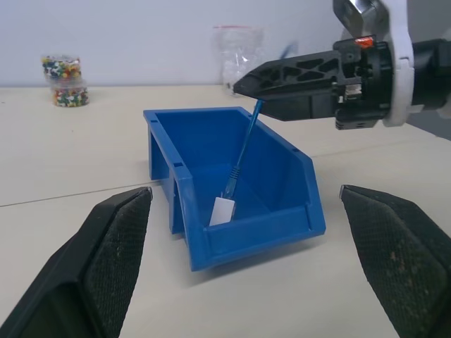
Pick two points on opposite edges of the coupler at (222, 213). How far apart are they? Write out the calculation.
Real size ≈ 1.9 cm
Opposite edges: (213, 211), (232, 215)
Size in pixels = √((232 − 213)² + (215 − 211)²) = 19 px
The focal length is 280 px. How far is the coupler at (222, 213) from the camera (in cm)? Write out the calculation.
Distance = focal length × real size ÷ size in pixels = 280 × 1.9 ÷ 19 = 28.0 cm
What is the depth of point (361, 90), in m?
0.18
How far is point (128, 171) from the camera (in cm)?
35.2
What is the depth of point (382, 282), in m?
0.08
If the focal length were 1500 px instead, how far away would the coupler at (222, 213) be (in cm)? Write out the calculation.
Distance = focal length × real size ÷ size in pixels = 1500 × 1.9 ÷ 19 = 150.0 cm
